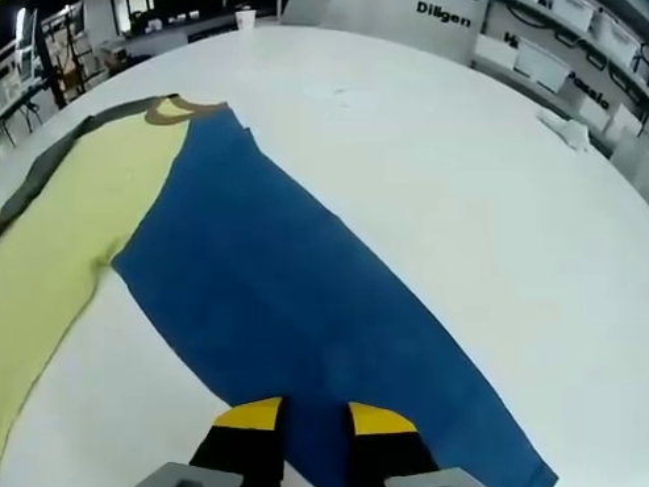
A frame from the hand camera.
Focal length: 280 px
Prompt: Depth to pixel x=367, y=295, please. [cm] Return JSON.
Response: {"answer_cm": 15.0}

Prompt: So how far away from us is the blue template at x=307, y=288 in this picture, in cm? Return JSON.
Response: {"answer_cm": 15.0}

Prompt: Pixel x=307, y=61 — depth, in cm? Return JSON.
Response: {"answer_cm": 43.4}

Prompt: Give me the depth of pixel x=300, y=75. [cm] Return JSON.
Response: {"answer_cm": 37.1}

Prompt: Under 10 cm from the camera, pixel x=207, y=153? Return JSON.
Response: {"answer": false}

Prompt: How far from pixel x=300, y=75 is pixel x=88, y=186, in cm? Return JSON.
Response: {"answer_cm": 32.6}

